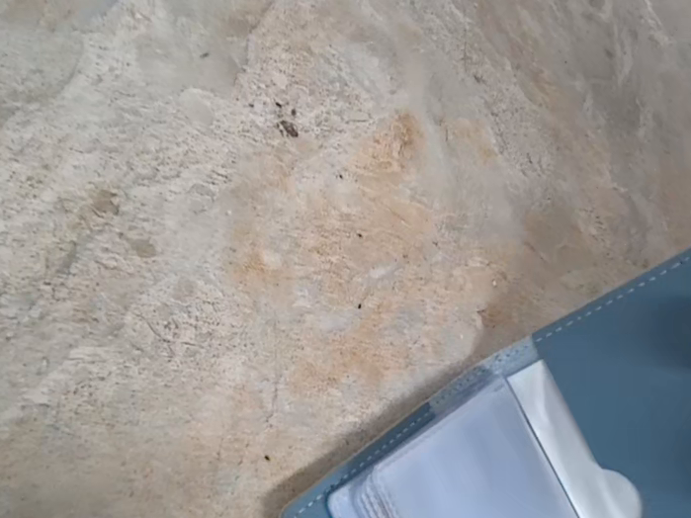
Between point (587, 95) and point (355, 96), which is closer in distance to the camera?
point (355, 96)

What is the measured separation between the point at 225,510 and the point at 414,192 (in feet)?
0.37

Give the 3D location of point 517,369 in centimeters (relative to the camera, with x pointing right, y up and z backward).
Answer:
(5.2, -3.3, -20.0)

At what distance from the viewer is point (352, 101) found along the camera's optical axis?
22.0 cm

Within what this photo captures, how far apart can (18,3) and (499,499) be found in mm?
175

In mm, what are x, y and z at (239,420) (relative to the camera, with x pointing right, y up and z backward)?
(-27, -38, -160)

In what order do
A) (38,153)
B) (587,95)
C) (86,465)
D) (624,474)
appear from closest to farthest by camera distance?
(86,465) < (38,153) < (624,474) < (587,95)

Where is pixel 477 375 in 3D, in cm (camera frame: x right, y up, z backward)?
(3.9, -3.4, -19.6)

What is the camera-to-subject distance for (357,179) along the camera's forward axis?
20.9 centimetres

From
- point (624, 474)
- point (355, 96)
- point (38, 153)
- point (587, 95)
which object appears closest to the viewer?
point (38, 153)

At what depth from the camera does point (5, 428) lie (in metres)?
0.13

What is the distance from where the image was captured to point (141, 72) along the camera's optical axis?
18.4cm

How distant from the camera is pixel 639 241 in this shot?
0.908 feet

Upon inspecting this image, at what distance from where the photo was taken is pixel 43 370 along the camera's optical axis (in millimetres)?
143

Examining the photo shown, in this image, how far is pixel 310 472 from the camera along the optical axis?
0.17 meters

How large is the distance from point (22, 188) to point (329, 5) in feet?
0.39

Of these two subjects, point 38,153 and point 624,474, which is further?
point 624,474

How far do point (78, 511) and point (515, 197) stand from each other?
176 mm

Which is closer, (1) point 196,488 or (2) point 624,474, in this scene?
(1) point 196,488

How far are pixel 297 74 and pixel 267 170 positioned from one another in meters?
0.04

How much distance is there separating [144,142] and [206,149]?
0.054 ft

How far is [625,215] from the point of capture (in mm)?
277

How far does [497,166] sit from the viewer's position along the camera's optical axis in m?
0.25
